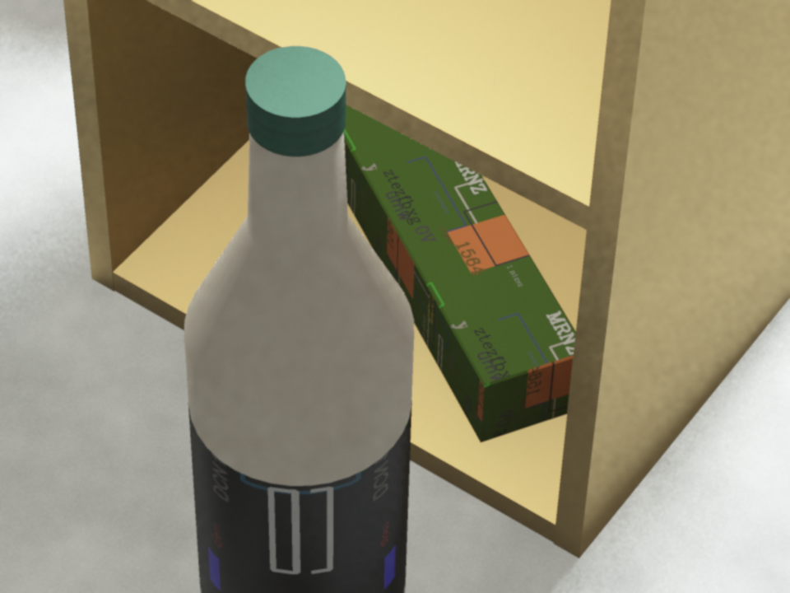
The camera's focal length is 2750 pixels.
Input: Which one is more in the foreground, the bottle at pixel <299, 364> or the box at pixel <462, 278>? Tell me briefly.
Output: Pretty sure it's the bottle.
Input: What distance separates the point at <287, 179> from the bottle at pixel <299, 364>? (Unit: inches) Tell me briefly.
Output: Looks like 2.8 inches.
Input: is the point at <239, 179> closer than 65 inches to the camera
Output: yes
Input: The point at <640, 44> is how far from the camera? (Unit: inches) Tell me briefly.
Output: About 33.9 inches from the camera.
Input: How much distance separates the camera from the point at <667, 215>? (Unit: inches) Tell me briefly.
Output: 38.1 inches from the camera.
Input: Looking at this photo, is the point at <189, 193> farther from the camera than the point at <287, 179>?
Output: yes
